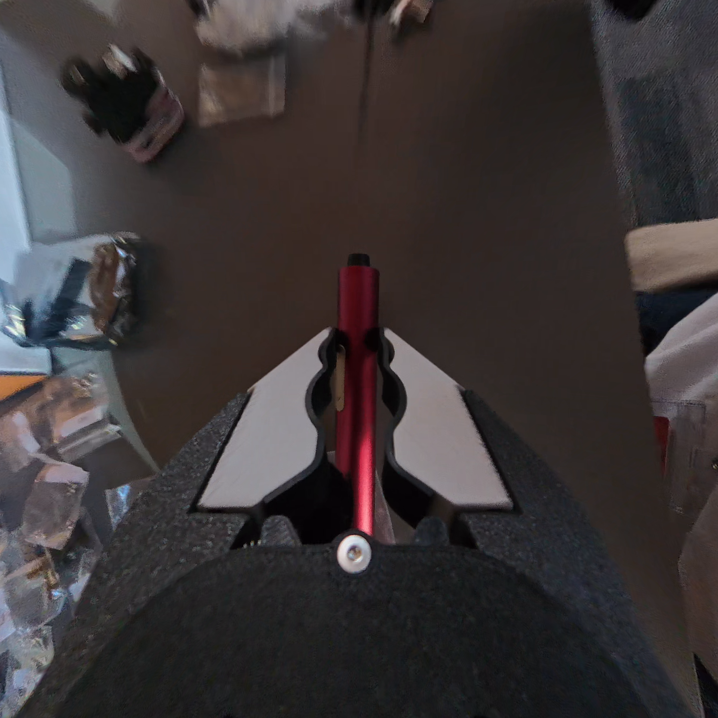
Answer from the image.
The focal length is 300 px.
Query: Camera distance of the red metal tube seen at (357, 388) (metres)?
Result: 0.142 metres
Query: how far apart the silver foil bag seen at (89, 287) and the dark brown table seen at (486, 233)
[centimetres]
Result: 24.4 centimetres
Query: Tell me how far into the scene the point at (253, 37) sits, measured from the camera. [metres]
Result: 0.189 metres
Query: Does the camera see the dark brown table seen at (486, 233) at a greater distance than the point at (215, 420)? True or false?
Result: true
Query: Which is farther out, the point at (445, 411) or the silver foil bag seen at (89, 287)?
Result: the silver foil bag seen at (89, 287)
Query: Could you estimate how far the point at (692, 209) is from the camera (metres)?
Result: 0.800 metres
